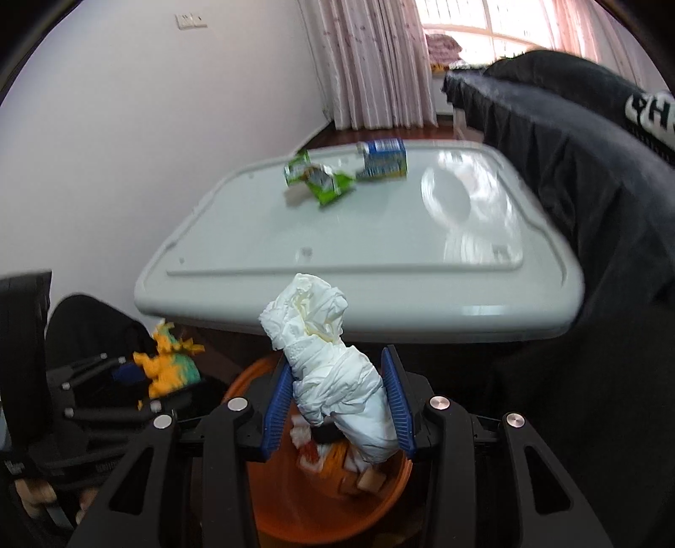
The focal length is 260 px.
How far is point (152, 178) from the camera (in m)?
0.59
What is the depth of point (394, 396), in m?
0.09
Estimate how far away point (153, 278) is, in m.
0.35
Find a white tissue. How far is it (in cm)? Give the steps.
Position in the image: (338, 383)
Edges: (293, 389), (365, 356)
Size in pixels = √((365 - 293)² + (389 - 356)²) = 79 px
True size ≈ 3.2 cm
Distance = focal length · true size / size in pixels = 260 · 3.2 / 79 = 10.5 cm
